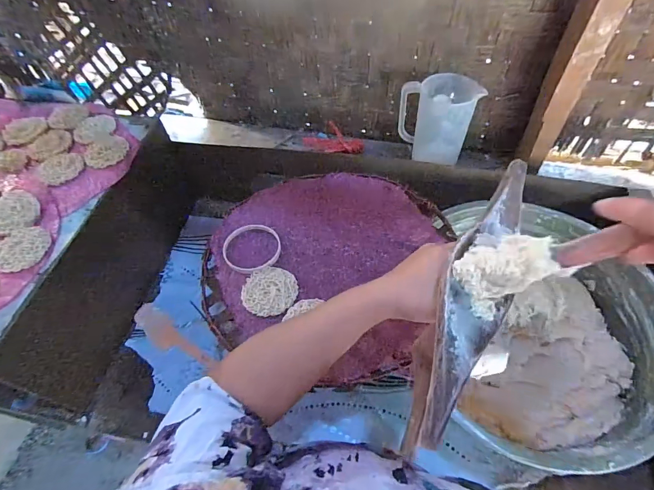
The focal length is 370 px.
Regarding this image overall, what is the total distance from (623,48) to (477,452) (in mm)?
730

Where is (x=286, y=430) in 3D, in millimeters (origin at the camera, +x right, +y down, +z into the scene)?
(-67, 305, 611)

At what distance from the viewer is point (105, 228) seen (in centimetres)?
67.5

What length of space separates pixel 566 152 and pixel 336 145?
1.697ft

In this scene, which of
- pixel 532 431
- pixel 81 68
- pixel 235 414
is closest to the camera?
pixel 235 414

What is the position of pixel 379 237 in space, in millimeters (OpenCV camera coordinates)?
(84, -12, 594)

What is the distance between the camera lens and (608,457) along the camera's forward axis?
1.469 ft

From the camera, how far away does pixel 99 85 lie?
968mm

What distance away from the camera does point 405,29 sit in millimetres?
691

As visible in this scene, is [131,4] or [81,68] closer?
[131,4]

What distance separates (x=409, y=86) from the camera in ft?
2.381

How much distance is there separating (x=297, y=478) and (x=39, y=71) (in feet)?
4.140

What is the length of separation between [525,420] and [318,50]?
0.762 meters

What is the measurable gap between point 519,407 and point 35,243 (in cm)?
78.1

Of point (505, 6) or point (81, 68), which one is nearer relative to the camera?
point (505, 6)

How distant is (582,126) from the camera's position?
0.777 meters

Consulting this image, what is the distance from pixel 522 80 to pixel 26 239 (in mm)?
908

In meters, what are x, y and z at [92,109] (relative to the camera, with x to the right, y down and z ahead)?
(-0.483, -0.280, 0.765)

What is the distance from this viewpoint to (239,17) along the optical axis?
75.2 cm

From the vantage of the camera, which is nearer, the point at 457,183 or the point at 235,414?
the point at 235,414

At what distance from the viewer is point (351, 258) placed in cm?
58.1

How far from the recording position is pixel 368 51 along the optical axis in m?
0.746

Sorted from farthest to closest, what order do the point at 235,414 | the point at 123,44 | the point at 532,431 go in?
the point at 123,44
the point at 532,431
the point at 235,414
